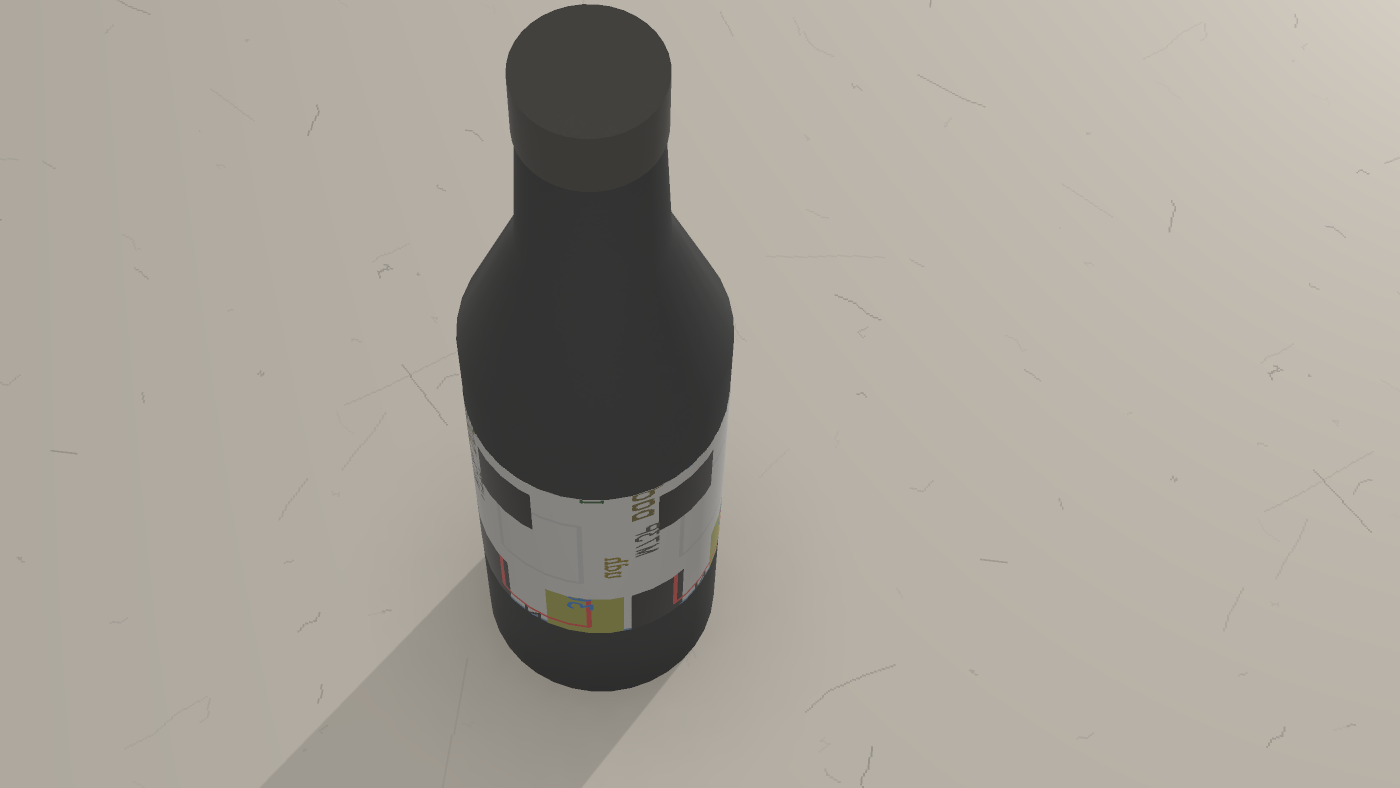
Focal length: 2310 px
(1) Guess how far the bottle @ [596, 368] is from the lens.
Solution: 18.5 in
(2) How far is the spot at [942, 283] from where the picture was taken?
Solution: 26.3 in
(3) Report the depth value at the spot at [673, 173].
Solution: 26.9 in
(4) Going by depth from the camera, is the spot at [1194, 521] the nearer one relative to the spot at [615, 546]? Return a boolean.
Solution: False
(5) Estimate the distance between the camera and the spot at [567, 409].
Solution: 18.8 in
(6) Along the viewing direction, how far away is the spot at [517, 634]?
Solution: 23.4 in
